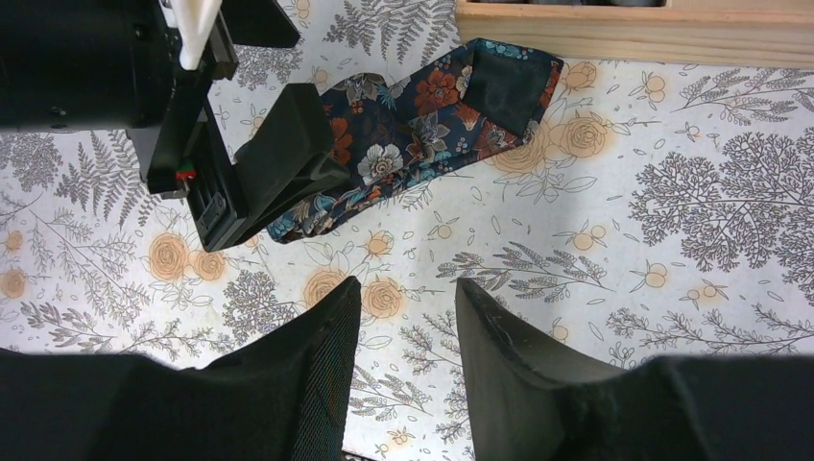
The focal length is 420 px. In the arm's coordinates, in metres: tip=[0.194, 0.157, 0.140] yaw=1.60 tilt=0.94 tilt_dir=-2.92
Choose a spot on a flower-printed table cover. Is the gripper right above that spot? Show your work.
Flower-printed table cover: at (629, 228)
Where the gripper would land: (462, 270)
Error right in the image ≈ 0.105 m
Error up in the image ≈ 0.027 m
Image right, in the arm's axes = (cos(yaw), sin(yaw)) = (cos(1.60), sin(1.60)) = (-0.029, 1.000)
Image up, in the arm's axes = (-sin(yaw), cos(yaw)) = (-1.000, -0.029)
Move = error right × image right + error up × image up = 0.105 × (-0.029, 1.000) + 0.027 × (-1.000, -0.029) = (-0.030, 0.104) m
New position = tip + move = (0.194, 0.157) + (-0.030, 0.104) = (0.164, 0.261) m
Length of the move = √((-0.030)² + 0.104²) = 0.108 m
Lined up (within 0.02 m)? 0.108 ≥ 0.02, so no
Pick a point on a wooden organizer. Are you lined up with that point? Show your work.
Wooden organizer: at (738, 33)
Where the gripper would land: (462, 270)
Error right in the image ≈ 0.150 m
Error up in the image ≈ 0.125 m
Image right, in the arm's axes = (cos(yaw), sin(yaw)) = (cos(1.60), sin(1.60)) = (-0.029, 1.000)
Image up, in the arm's axes = (-sin(yaw), cos(yaw)) = (-1.000, -0.029)
Move = error right × image right + error up × image up = 0.150 × (-0.029, 1.000) + 0.125 × (-1.000, -0.029) = (-0.129, 0.146) m
New position = tip + move = (0.194, 0.157) + (-0.129, 0.146) = (0.065, 0.303) m
Length of the move = √((-0.129)² + 0.146²) = 0.195 m
Lined up (within 0.02 m)? 0.195 ≥ 0.02, so no
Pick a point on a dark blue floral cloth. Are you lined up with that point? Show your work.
Dark blue floral cloth: at (411, 133)
Where the gripper would land: (462, 270)
Error right in the image ≈ -0.023 m
Error up in the image ≈ 0.083 m
Image right, in the arm's axes = (cos(yaw), sin(yaw)) = (cos(1.60), sin(1.60)) = (-0.029, 1.000)
Image up, in the arm's axes = (-sin(yaw), cos(yaw)) = (-1.000, -0.029)
Move = error right × image right + error up × image up = -0.023 × (-0.029, 1.000) + 0.083 × (-1.000, -0.029) = (-0.082, -0.025) m
New position = tip + move = (0.194, 0.157) + (-0.082, -0.025) = (0.112, 0.132) m
Length of the move = √((-0.082)² + (-0.025)²) = 0.086 m
Lined up (within 0.02 m)? 0.086 ≥ 0.02, so no
